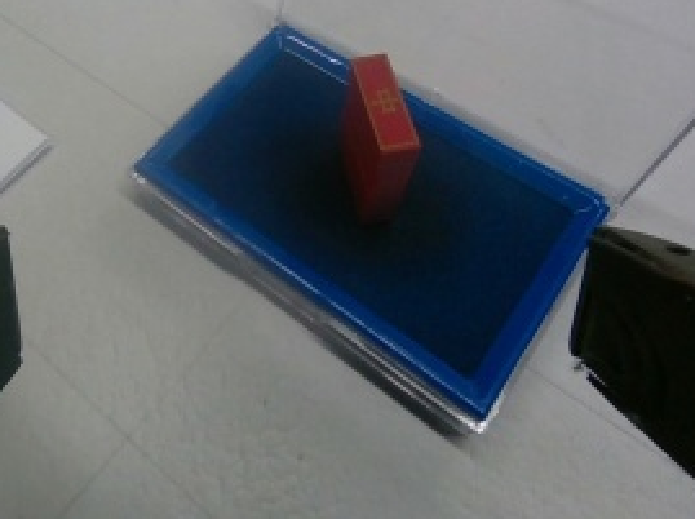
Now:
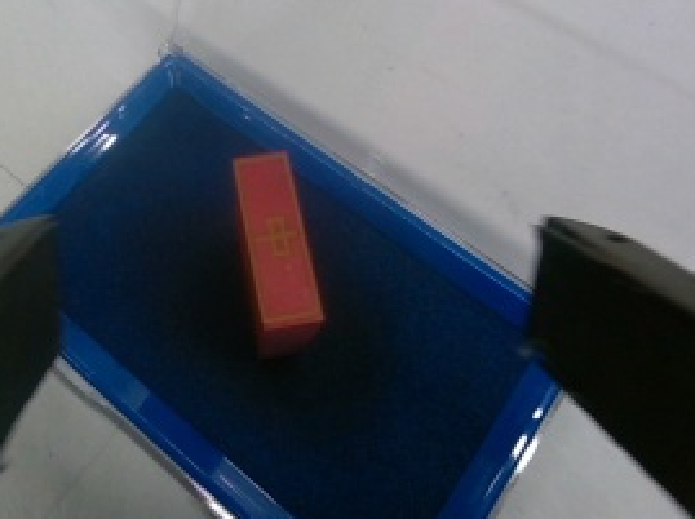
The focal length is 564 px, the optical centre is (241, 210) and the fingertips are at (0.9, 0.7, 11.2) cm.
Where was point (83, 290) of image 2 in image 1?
[226, 183]
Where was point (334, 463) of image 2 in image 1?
[422, 292]
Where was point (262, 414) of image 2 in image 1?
[365, 260]
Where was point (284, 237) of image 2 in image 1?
[390, 101]
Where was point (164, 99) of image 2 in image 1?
[274, 57]
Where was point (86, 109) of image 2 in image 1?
[210, 73]
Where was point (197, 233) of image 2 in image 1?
[306, 146]
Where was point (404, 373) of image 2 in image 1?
[470, 233]
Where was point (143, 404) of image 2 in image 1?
[277, 254]
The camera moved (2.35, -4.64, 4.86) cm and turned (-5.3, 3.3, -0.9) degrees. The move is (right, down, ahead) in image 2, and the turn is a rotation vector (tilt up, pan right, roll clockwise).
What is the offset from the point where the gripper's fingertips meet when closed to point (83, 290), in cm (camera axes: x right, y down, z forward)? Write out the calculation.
Same point in image 1: (226, 183)
Lens distortion: small
Without the rotation = (226, 183) rotated by (5.3, -3.3, 0.9) degrees = (194, 130)
Parallax in y = 130 - 290 = -160 px
Pixels from centre = 130 - 210 = -80 px
Depth = (focal length × move down - pixels from centre × move ahead) / parallax = (564 × (-4.64) - (-80) × 4.86) / (-160) = (-2616.96 - (-388.8)) / (-160) = -2228.16 / (-160) = 13.9 cm
Right of the camera = (x - centre x) × depth / focal length = (83 - 241) × 13.9 / 564 = -3.9 cm
Down from the camera = (y - centre y) × depth / focal length = (290 - 210) × 13.9 / 564 = 2.0 cm
From the fingertips = (right, down, depth) - fingertips = (-3.9, 2.0, 13.9) - (0.9, 0.7, 11.2) = (-4.8, 1.3, 2.7) cm
Between the fingers? no
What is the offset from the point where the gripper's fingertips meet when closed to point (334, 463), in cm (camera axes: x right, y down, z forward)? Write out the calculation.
Same point in image 1: (422, 292)
Lens distortion: small
Without the rotation = (422, 292) rotated by (5.3, -3.3, 0.9) degrees = (384, 241)
Parallax in y = 241 - 463 = -222 px
Pixels from centre = 241 - 210 = 31 px
Depth = (focal length × move down - pixels from centre × move ahead) / parallax = (564 × (-4.64) - 31 × 4.86) / (-222) = (-2616.96 - 150.66) / (-222) = -2767.62 / (-222) = 12.5 cm
Right of the camera = (x - centre x) × depth / focal length = (334 - 241) × 12.5 / 564 = 2.1 cm
Down from the camera = (y - centre y) × depth / focal length = (463 - 210) × 12.5 / 564 = 5.6 cm
From the fingertips = (right, down, depth) - fingertips = (2.1, 5.6, 12.5) - (0.9, 0.7, 11.2) = (1.2, 4.9, 1.3) cm
Between the fingers? no
